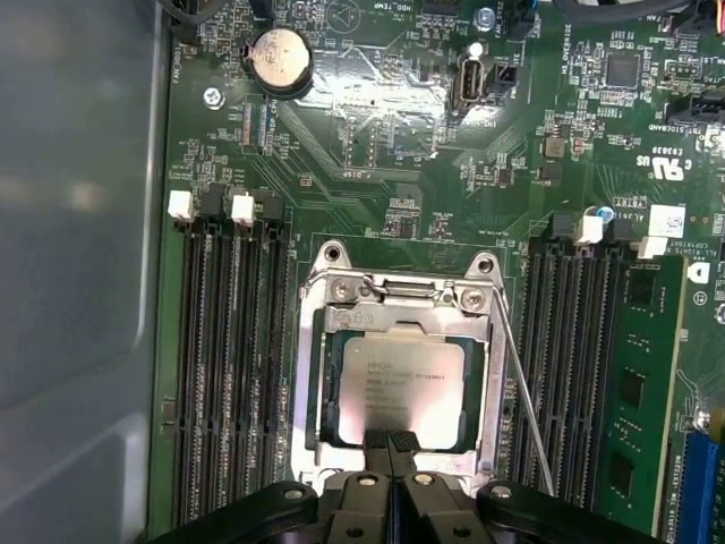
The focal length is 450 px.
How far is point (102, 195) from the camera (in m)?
0.131
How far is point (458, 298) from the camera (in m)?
0.162
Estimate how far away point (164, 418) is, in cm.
16.7
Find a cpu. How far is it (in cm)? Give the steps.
Pixel: (398, 381)
Opposite edges: (339, 387), (462, 395)
Size in the image = √((462 - 339)² + (395 - 387)²) = 123 px
Actual size ≈ 4.4 cm
Depth = focal length · actual size / size in the image = 450 · 4.4 / 123 = 16.1 cm
